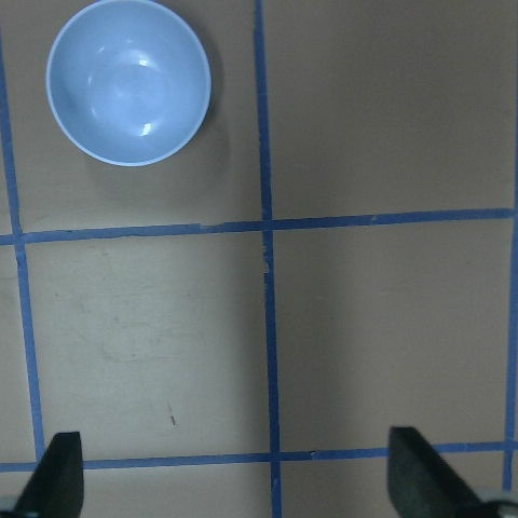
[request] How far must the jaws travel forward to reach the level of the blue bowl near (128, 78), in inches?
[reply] 12.4 in
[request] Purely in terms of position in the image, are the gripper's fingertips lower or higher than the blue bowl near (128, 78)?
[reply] lower
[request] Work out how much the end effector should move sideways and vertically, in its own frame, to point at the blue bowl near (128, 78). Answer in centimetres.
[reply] 7.3 cm to the left; 18.8 cm up
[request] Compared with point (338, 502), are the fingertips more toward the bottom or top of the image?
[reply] top
